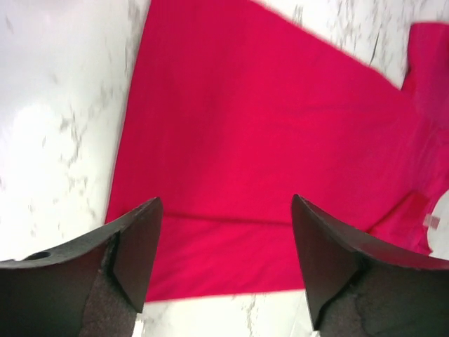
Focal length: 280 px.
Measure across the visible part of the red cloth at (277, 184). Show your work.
Actual size ≈ 36.9 cm
Edge pixels: (277, 16), (277, 290)
Size in the image = 290 - 16 = 274 px
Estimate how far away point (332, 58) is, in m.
0.37
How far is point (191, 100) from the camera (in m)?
0.29
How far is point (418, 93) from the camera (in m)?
0.47
